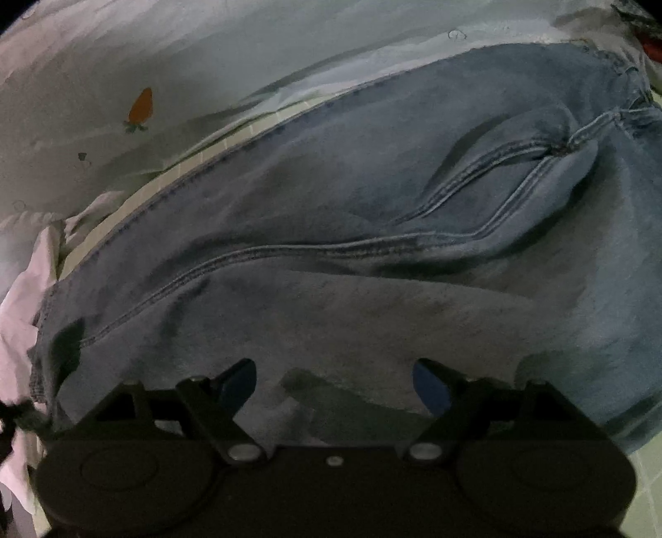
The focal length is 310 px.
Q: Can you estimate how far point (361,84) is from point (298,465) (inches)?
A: 14.6 in
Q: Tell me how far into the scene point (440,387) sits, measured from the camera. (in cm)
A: 10.1 cm
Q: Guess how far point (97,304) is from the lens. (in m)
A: 0.268 m
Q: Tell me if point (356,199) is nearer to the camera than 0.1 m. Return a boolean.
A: False
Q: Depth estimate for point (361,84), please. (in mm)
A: 304 mm
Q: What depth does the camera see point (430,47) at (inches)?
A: 11.8 in
